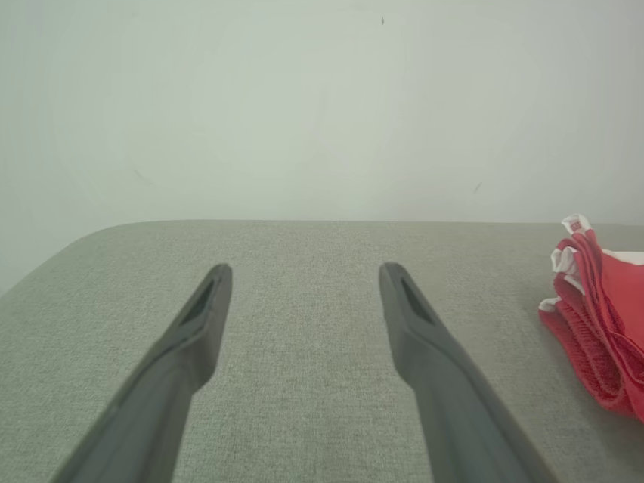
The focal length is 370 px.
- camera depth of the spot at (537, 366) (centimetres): 26
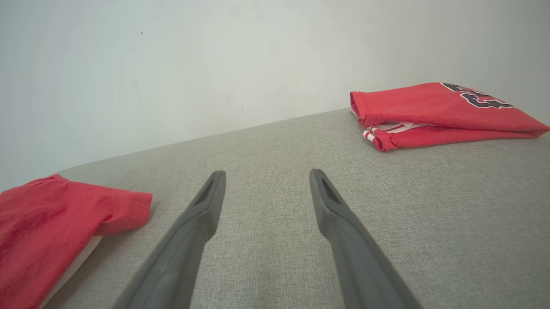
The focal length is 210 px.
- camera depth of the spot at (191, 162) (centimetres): 35
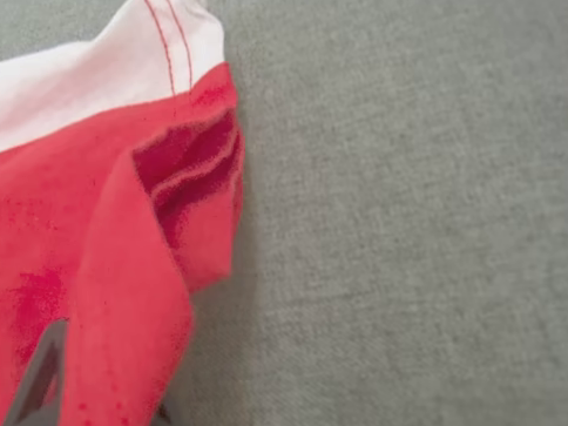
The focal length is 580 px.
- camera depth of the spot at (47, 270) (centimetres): 13
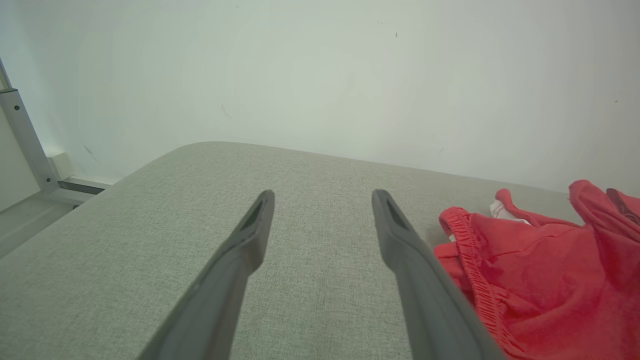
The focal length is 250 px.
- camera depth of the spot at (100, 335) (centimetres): 18
